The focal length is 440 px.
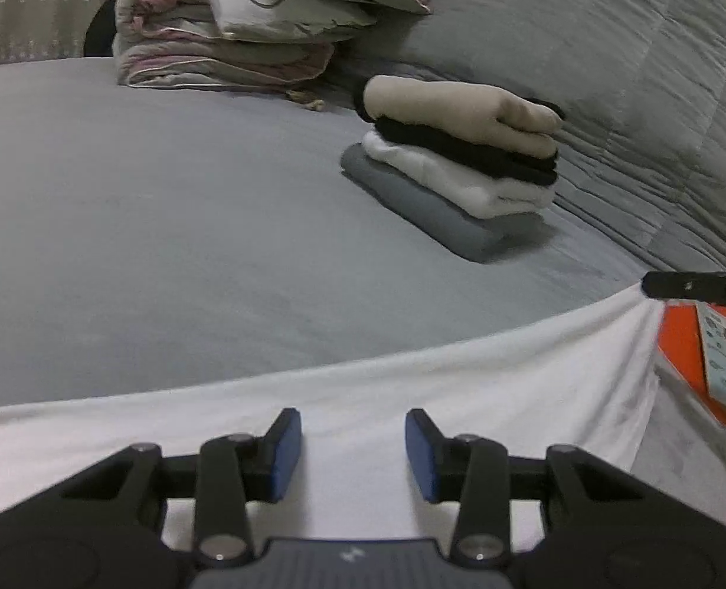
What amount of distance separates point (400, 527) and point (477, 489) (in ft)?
0.252

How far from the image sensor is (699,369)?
325mm

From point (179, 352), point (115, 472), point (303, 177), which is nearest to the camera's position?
point (115, 472)

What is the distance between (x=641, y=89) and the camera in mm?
509

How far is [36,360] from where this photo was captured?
15.4cm

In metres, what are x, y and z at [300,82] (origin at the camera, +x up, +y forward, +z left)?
(0.459, 0.865, 0.133)

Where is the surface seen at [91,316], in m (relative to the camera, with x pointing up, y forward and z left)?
(-0.010, 0.188, 0.134)

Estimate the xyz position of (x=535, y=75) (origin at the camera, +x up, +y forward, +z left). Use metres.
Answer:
(0.361, 0.618, -0.283)

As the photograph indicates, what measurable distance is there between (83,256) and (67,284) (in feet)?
0.106

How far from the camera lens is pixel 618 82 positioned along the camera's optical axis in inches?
20.94

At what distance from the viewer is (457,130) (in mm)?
365

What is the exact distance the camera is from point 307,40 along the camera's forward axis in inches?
30.51

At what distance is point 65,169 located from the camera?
31.9 cm

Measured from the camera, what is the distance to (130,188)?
1.047 ft

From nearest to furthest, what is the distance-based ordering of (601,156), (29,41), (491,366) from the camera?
(491,366) → (601,156) → (29,41)

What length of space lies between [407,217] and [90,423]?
1.144 feet

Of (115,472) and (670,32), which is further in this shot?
(670,32)

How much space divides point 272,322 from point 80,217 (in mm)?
167

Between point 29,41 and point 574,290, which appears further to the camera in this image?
point 29,41

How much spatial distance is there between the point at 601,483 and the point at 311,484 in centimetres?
9.9

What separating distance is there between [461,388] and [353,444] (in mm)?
65

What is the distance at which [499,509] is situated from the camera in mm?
68

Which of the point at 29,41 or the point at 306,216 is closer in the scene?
the point at 306,216
